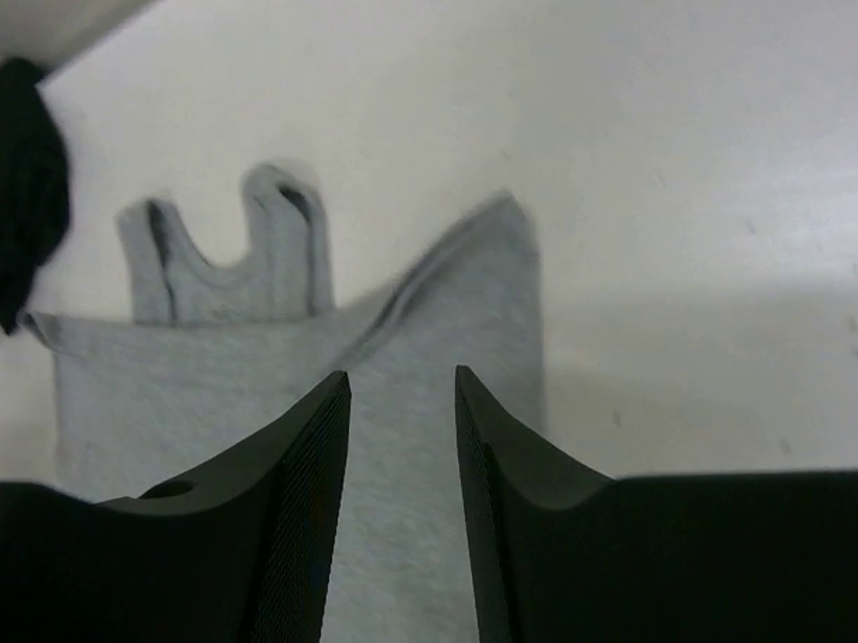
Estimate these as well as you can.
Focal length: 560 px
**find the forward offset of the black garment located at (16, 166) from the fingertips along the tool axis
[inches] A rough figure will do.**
around 11 in

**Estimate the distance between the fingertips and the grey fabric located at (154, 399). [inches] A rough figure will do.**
around 12 in

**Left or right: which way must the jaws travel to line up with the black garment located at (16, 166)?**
left

